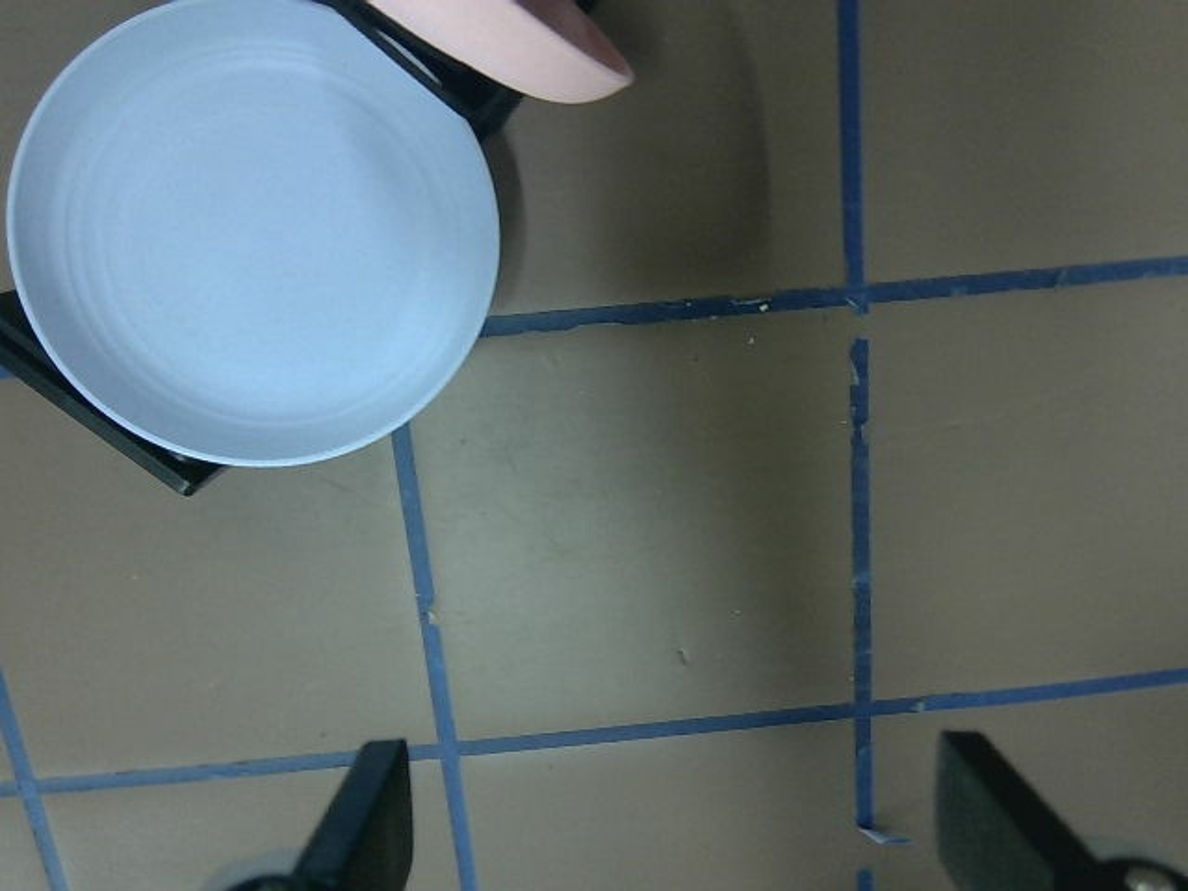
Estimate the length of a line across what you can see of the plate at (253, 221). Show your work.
Real span ≈ 19.9 cm
Edge pixels: (60, 78), (434, 394)
Span in the image = √((434 − 60)² + (394 − 78)²) = 490 px
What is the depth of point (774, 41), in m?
0.406
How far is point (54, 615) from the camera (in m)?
0.464
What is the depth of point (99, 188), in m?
0.374
